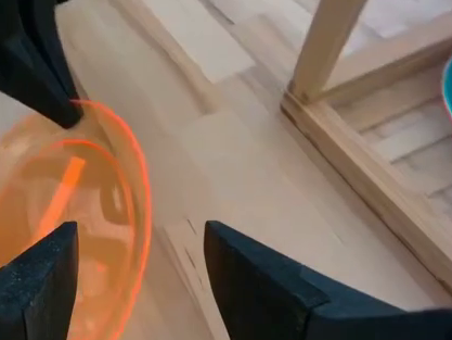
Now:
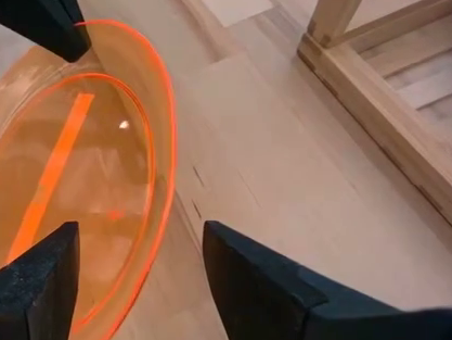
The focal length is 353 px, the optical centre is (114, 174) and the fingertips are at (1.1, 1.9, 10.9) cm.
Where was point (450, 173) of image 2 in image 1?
[423, 221]
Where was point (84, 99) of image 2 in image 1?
[77, 161]
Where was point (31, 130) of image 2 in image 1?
[29, 187]
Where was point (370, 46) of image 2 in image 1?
[345, 103]
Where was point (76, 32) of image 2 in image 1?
[71, 105]
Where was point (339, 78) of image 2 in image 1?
[319, 133]
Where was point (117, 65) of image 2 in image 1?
[105, 136]
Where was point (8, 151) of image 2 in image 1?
[6, 204]
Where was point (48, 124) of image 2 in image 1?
[44, 182]
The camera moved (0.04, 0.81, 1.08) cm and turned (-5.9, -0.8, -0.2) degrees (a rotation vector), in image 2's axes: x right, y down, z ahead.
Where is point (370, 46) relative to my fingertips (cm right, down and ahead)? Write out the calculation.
Same point in image 1: (345, 103)
Lens distortion: small
Without the rotation = (345, 103) rotated by (5.9, 0.8, 0.2) degrees = (359, 64)
Disparity in y = 64 − 46 = 18 px
Pixels from centre = 64 − 174 = -110 px
Depth = (focal length × move down − pixels from centre × move ahead) / disparity = (353 × 0.81 − (-110) × 1.08) / 18 = (285.93 − (-118.8)) / 18 = 404.73 / 18 = 22.5 cm
Right of the camera ≈ 16.6 cm
Down from the camera ≈ -8.3 cm
Offset = (right, down, depth) − fingertips = (16.6, -8.3, 22.5) − (1.1, 1.9, 10.9) = (15.5, -10.2, 11.6) cm
Between the fingers? no
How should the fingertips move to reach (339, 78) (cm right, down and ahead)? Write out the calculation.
Same point in image 1: (319, 133)
Lens distortion: small
Without the rotation = (319, 133) rotated by (5.9, 0.8, 0.2) degrees = (330, 96)
Disparity in y = 96 − 78 = 18 px
Pixels from centre = 96 − 174 = -78 px
Depth = (focal length × move down − pixels from centre × move ahead) / disparity = (353 × 0.81 − (-78) × 1.08) / 18 = (285.93 − (-84.24)) / 18 = 370.17 / 18 = 20.6 cm
Right of the camera ≈ 13.3 cm
Down from the camera ≈ -5.6 cm
Offset = (right, down, depth) − fingertips = (13.3, -5.6, 20.6) − (1.1, 1.9, 10.9) = (12.2, -7.5, 9.7) cm
Between the fingers? no
